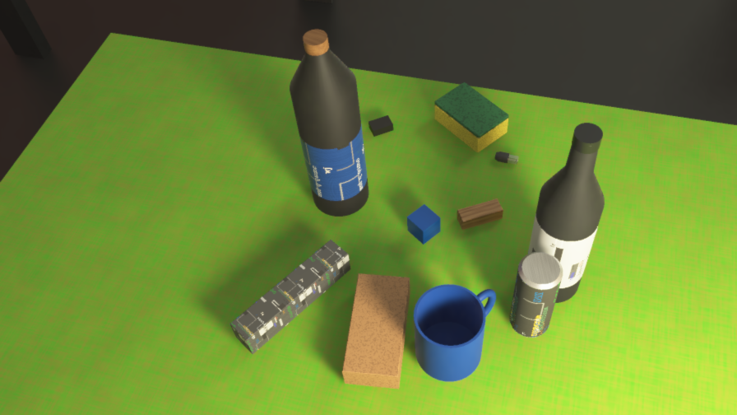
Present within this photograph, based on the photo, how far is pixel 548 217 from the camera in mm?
856

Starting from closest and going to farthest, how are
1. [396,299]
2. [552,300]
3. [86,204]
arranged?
1. [552,300]
2. [396,299]
3. [86,204]

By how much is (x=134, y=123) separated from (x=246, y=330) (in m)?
0.50

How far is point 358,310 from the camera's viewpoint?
960mm

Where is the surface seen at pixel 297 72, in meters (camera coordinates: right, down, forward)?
(-0.091, -0.172, 0.921)

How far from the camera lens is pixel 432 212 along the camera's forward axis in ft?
3.45

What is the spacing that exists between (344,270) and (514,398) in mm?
291

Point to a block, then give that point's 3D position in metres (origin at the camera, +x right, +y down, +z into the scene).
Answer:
(424, 224), at (0.080, 0.024, 1.041)

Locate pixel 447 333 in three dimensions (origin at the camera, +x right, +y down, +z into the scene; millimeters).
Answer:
(106, 169, 968)

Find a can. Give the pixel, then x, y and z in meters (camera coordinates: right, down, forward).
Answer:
[535,293], at (0.200, 0.103, 0.866)

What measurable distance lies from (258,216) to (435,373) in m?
0.38

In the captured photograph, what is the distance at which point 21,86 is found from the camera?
2.57 m

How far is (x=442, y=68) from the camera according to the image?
2469 mm

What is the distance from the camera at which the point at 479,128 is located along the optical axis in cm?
113.5

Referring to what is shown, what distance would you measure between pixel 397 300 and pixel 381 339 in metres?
0.06

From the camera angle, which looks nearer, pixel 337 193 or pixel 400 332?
pixel 400 332

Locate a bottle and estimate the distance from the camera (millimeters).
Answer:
(330, 128), 946 millimeters

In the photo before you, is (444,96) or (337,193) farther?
(444,96)

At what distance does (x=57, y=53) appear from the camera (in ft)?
8.73

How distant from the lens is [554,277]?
85.9 cm
